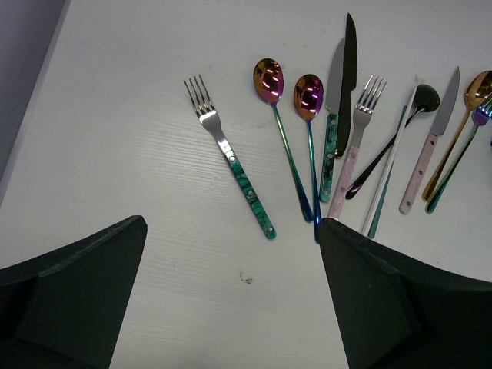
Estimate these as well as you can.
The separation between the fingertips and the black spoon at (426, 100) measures 37 cm.
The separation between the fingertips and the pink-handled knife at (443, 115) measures 39 cm.
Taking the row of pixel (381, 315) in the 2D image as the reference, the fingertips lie above it.
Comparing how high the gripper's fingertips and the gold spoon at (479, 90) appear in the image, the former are lower.
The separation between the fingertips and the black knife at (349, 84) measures 32 cm.
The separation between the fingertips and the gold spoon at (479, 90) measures 43 cm.
